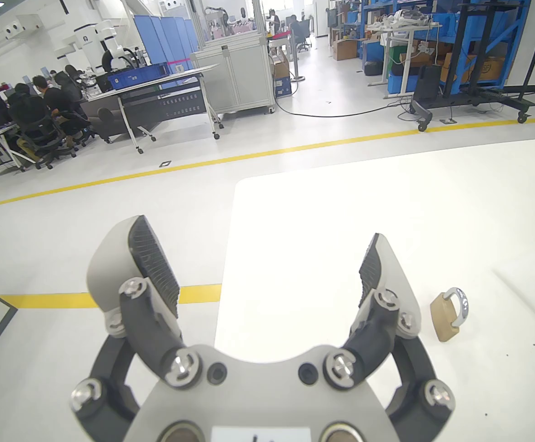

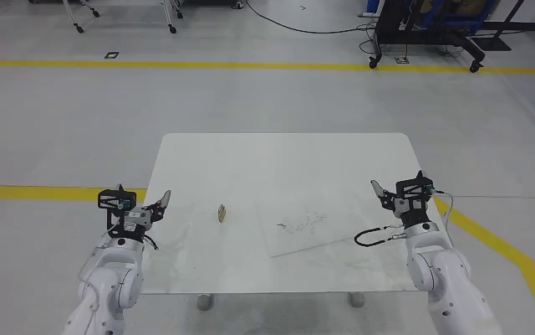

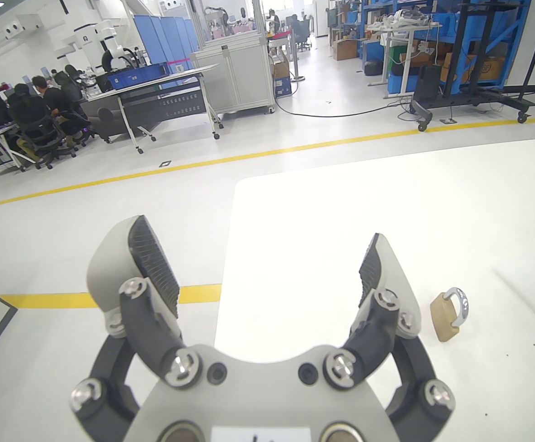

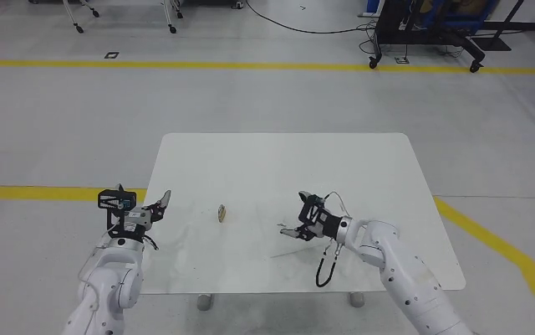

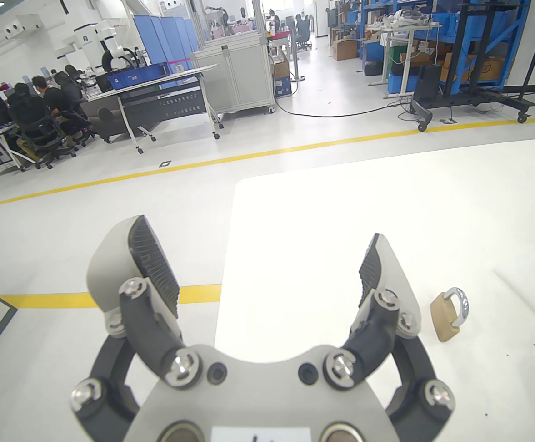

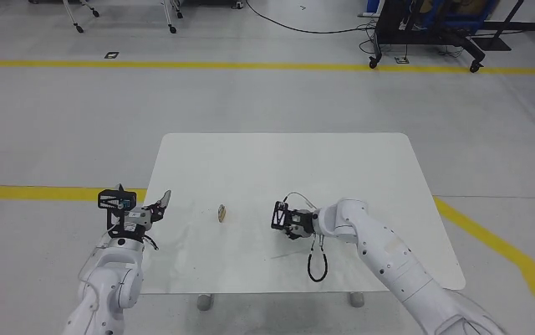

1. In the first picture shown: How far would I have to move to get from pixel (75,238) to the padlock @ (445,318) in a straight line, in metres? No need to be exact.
2.3 m
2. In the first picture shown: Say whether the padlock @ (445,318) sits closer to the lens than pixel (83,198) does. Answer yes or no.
yes
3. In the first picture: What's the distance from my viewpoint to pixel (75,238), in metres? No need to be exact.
1.7 m
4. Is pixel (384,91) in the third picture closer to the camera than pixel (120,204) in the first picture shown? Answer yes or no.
no
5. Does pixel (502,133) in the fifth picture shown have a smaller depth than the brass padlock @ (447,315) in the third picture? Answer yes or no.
no
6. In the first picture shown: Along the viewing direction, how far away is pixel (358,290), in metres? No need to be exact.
0.3 m
